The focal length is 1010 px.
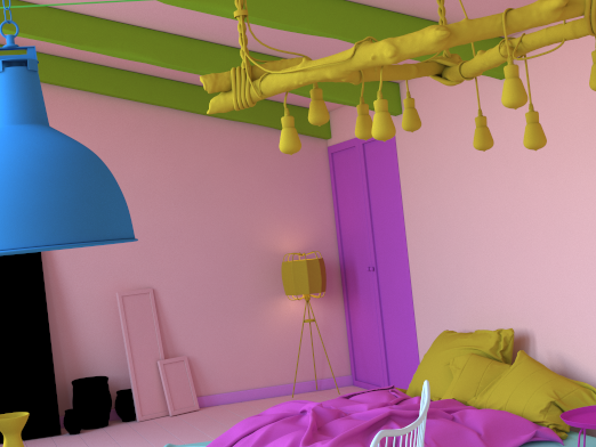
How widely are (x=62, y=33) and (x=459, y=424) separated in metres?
4.45

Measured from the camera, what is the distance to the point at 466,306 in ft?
27.7

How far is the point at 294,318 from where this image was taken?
10.7 meters

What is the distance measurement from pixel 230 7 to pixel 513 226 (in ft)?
8.76

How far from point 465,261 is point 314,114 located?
395cm

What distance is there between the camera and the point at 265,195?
10701 millimetres

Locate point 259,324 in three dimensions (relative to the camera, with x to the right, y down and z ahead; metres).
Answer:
(-0.40, 1.06, 10.62)

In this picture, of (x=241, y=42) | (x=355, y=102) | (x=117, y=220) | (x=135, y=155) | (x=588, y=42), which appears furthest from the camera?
(x=135, y=155)

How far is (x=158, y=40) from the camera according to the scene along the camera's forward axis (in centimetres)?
848

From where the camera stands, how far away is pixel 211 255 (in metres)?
10.5

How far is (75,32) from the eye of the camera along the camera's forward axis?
825 cm

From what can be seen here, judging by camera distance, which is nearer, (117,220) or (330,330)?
(117,220)

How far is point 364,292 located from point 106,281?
2628mm

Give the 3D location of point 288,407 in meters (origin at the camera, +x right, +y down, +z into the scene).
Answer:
(-0.07, 1.33, 7.33)

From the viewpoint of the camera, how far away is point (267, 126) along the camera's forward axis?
34.9 ft

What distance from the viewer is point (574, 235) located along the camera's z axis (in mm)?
6958

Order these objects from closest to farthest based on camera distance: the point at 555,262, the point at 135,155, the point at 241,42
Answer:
the point at 241,42
the point at 555,262
the point at 135,155

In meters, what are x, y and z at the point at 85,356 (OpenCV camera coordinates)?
(-2.13, 1.33, 9.99)

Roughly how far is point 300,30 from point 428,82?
1999 mm

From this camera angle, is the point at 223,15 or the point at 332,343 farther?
the point at 332,343

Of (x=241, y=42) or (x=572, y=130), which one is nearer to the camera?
(x=241, y=42)

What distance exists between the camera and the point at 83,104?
33.1ft

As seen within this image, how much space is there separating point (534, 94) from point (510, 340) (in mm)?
1792
